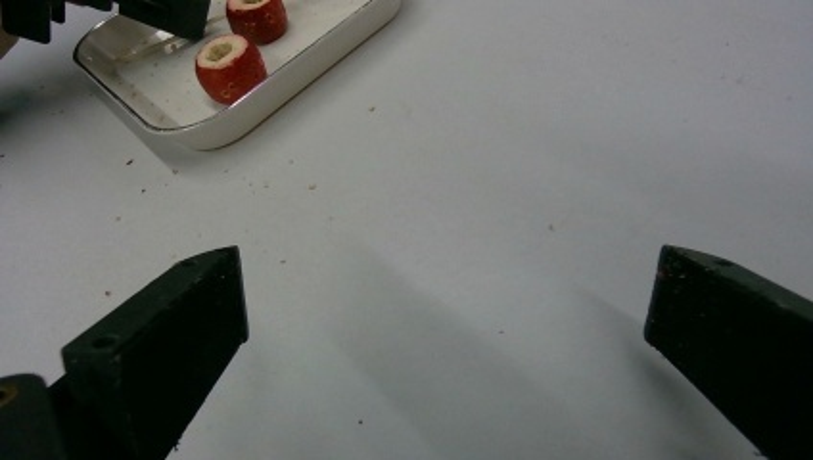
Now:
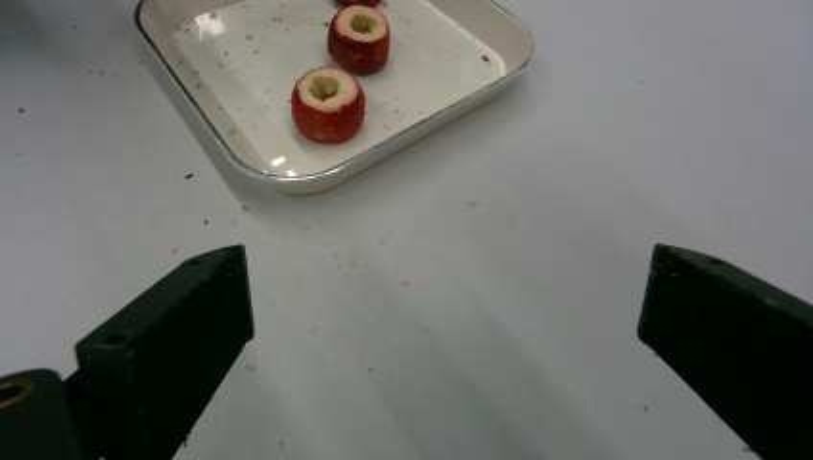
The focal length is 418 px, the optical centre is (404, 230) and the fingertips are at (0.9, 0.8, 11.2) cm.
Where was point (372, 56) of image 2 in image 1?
[267, 21]
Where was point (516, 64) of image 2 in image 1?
out of view
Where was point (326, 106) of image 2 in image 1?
[220, 63]
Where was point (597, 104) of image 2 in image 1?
out of view
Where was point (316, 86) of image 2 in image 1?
[213, 54]
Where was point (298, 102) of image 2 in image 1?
[198, 69]
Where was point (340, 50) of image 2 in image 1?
[238, 25]
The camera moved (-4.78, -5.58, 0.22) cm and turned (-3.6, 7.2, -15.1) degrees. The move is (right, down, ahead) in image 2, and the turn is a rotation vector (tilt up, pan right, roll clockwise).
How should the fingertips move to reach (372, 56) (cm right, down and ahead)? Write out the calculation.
Match in image 1: (267, 21)
Lens distortion: small
Without the rotation = (267, 21) rotated by (3.6, -7.2, 15.1) degrees = (269, -61)
Disparity in y = -61 − 56 = -117 px
Pixels from centre = -61 − 230 = -291 px
Depth = (focal length × move down − pixels from centre × move ahead) / disparity = (418 × (-5.58) − (-291) × 0.22) / (-117) = (-2332.44 − (-64.02)) / (-117) = -2268.42 / (-117) = 19.4 cm
Right of the camera = (x − centre x) × depth / focal length = (372 − 404) × 19.4 / 418 = -1.5 cm
Down from the camera = (y − centre y) × depth / focal length = (56 − 230) × 19.4 / 418 = -8.1 cm
From the fingertips = (right, down, depth) − fingertips = (-1.5, -8.1, 19.4) − (0.9, 0.8, 11.2) = (-2.4, -8.9, 8.2) cm
If I closed now, would that point be between the fingertips? no
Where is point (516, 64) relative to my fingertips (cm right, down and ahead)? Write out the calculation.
Match in image 1: out of view, so can't triangulate
Estimated depth ≈ 20.0 cm
Right of the camera = (x − centre x) × depth / focal length = (516 − 404) × 20.0 / 418 = 5.4 cm
Down from the camera = (y − centre y) × depth / focal length = (64 − 230) × 20.0 / 418 = -7.9 cm
From the fingertips = (right, down, depth) − fingertips = (5.4, -7.9, 20.0) − (0.9, 0.8, 11.2) = (4.5, -8.7, 8.8) cm
If I closed now, would that point be between the fingertips? no
